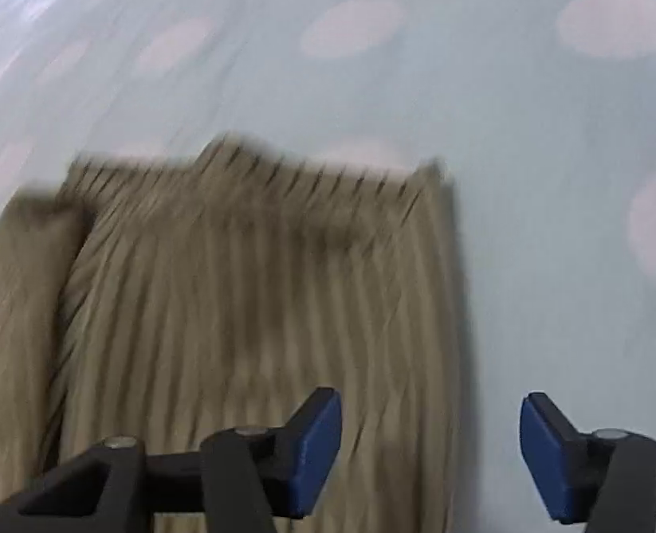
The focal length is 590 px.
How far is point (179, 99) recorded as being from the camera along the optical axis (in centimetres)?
47.7

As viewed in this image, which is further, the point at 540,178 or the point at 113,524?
the point at 540,178

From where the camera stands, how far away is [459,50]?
38.6cm

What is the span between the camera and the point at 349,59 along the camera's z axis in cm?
42.4

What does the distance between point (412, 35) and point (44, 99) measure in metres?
0.42

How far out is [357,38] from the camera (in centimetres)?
43.5

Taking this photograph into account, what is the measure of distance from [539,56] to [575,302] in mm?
184

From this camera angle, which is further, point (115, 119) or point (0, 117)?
point (0, 117)

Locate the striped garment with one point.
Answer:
(253, 301)

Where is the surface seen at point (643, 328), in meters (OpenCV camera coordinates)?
(0.140, 0.028, 0.240)

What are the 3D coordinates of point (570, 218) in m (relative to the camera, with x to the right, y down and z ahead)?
(0.121, -0.025, 0.284)

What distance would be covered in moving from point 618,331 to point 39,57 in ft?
2.44

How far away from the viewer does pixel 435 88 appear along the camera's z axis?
0.37 metres

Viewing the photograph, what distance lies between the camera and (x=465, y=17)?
15.92 inches

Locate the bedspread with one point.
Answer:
(523, 85)

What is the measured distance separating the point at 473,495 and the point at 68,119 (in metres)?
0.50

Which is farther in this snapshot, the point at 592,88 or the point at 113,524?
the point at 592,88

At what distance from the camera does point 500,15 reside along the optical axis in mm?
394

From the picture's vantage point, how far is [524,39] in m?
0.37
